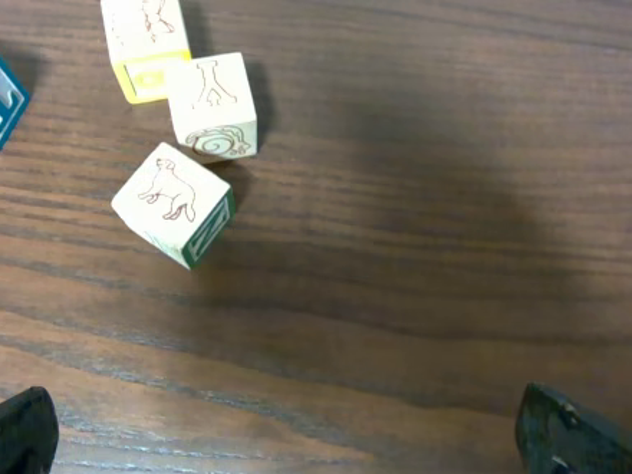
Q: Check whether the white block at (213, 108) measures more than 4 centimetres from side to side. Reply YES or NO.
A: NO
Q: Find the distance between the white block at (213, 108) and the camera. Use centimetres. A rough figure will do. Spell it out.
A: seventeen centimetres
